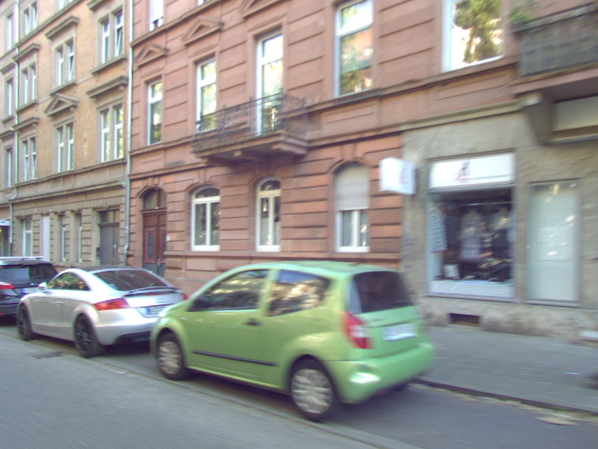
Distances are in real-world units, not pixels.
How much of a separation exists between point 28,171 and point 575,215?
23889mm

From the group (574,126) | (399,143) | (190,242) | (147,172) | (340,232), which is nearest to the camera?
(574,126)

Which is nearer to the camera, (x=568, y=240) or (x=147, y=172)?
(x=568, y=240)

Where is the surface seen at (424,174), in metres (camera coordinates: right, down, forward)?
(2.49, -0.96, 9.57)

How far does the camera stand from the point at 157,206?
1776 cm

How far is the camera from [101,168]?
18420 mm

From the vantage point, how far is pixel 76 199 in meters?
19.7

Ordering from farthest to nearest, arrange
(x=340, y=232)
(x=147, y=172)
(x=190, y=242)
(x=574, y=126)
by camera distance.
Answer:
1. (x=147, y=172)
2. (x=190, y=242)
3. (x=340, y=232)
4. (x=574, y=126)

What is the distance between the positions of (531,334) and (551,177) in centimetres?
256

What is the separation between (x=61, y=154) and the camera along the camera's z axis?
22.0 meters

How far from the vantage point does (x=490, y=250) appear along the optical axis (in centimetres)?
960

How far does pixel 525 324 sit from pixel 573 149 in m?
2.89

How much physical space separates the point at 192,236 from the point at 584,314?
10943mm

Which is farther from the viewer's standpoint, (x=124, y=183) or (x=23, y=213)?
(x=23, y=213)

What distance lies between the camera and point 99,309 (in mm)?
7236

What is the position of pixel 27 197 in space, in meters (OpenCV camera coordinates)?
(-12.95, -1.25, 23.39)

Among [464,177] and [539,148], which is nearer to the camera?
[539,148]

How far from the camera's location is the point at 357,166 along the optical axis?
36.3 feet

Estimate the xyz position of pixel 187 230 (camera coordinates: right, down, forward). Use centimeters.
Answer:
(-346, 19, 1503)

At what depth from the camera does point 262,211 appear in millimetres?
13366

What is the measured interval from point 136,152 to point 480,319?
498 inches

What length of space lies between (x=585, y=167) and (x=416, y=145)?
3070 millimetres

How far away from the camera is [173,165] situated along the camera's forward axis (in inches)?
613
